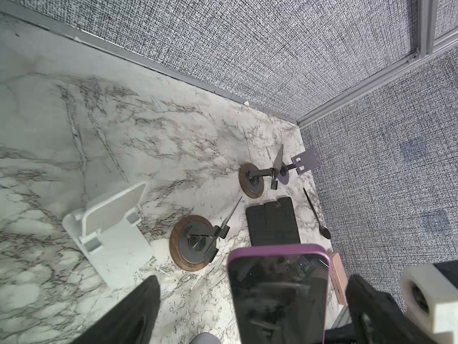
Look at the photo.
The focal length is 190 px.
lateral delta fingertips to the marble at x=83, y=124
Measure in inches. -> 9.8 left
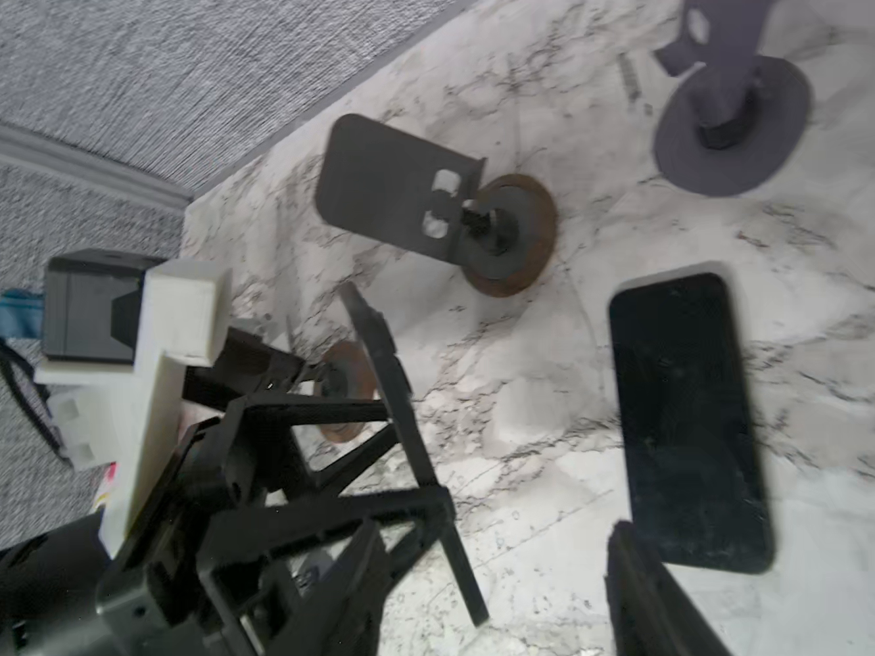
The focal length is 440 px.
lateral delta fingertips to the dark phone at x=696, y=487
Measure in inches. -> 4.4 right
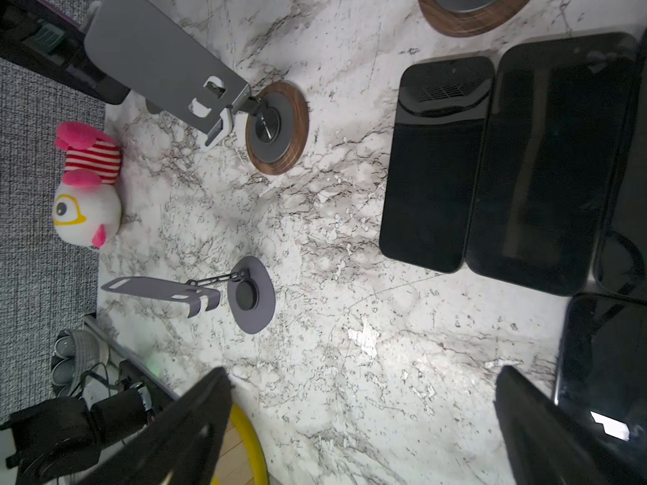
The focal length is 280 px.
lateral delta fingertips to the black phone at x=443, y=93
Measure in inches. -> 2.5 right
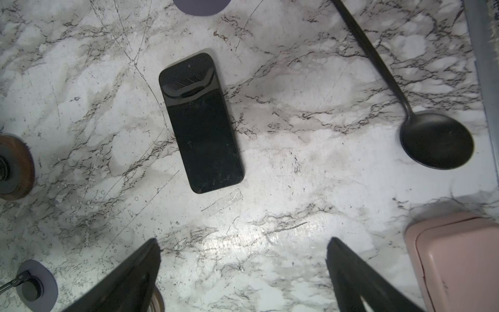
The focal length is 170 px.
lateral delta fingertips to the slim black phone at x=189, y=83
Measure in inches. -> 2.3 left
